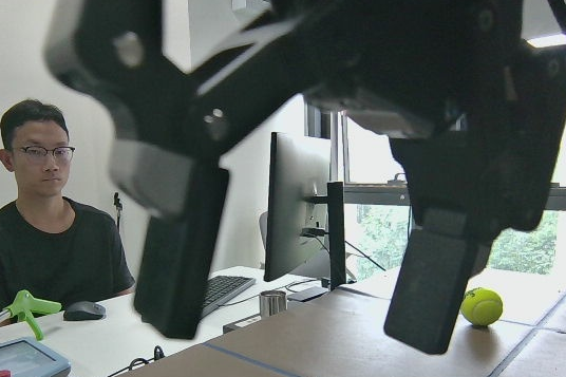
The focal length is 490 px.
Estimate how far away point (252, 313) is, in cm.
128.3
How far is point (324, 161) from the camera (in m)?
1.360
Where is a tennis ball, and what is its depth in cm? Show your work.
Position in the image: (482, 304)
Opposite edges: (481, 287), (481, 325)
Apparent size = 325 - 287 = 38 px
Physical size ≈ 6.4 cm
Depth = focal length × physical size / apparent size = 490 × 6.4 / 38 = 82.5 cm
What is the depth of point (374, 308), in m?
0.962
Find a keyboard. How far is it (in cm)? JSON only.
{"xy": [224, 288], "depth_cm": 147.4}
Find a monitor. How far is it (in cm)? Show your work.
Position in the image: (299, 156)
Opposite edges: (293, 269), (302, 135)
Apparent size = √((302 - 293)² + (269 - 135)²) = 134 px
Physical size ≈ 31.8 cm
Depth = focal length × physical size / apparent size = 490 × 31.8 / 134 = 116.3 cm
